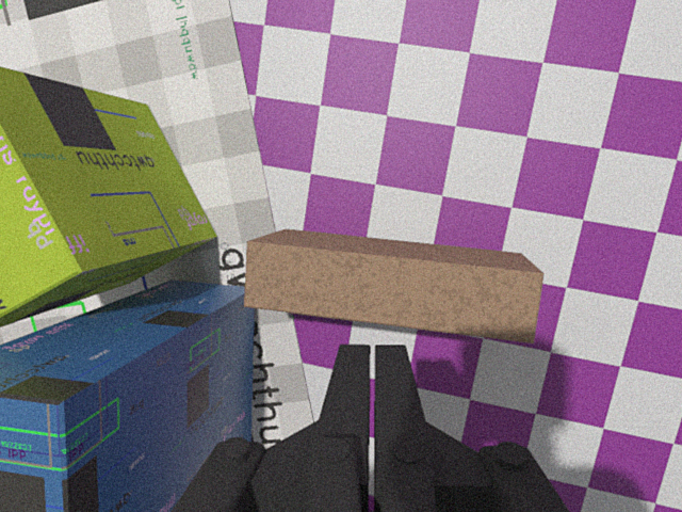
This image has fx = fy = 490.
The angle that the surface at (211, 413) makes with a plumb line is 0°.
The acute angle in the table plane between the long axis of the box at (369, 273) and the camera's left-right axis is 4°.
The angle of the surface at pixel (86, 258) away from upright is 0°.
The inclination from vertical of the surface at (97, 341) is 0°.
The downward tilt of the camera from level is 76°.
